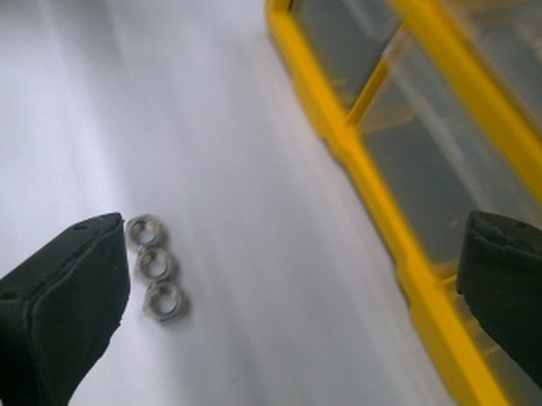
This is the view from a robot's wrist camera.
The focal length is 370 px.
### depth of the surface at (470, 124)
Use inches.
6.5 inches

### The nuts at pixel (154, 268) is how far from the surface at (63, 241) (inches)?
5.6 inches

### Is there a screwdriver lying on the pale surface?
No, there is none.

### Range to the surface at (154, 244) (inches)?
8.5 inches

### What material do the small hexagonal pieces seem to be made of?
They seem to be made of a silvery metal.

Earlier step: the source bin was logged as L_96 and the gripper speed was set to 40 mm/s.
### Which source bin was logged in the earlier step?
L_96

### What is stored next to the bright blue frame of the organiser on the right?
The frame is yellow, not blue.

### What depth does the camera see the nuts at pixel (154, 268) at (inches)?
8.4 inches

